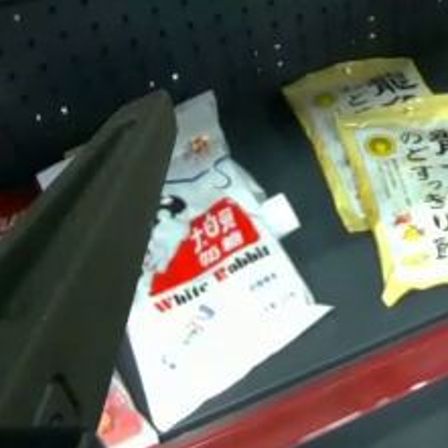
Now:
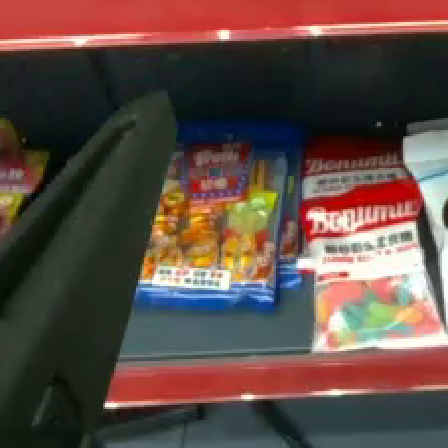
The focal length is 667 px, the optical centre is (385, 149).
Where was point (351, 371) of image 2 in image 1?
out of view
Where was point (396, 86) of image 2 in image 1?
[28, 109]
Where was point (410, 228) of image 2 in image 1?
hidden
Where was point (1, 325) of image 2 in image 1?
on the gripper
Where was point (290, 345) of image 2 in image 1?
out of view
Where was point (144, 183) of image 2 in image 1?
on the gripper
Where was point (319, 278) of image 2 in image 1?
out of view
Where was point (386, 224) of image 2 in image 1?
hidden
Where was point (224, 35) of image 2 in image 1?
out of view
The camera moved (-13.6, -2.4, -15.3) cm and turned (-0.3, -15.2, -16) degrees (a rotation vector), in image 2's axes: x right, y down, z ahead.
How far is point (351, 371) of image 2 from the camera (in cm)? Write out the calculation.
In image 1: out of view, so can't triangulate
Depth by eye ≈ 61.8 cm
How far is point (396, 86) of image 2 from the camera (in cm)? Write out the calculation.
In image 1: (28, 109)
Lens distortion: small
Without the rotation = (28, 109) rotated by (0.3, 15.2, 16) degrees = (252, 45)
Shift in x = 252 - 396 = -144 px
Pixels from centre = 252 - 385 = -133 px
Depth = (focal length * move right - pixels from centre * move ahead) / shift = (667 * (-13.6) - (-133) * (-15.3)) / (-144) = (-9071.2 - 2034.9) / (-144) = -11106.1 / (-144) = 77.1 cm
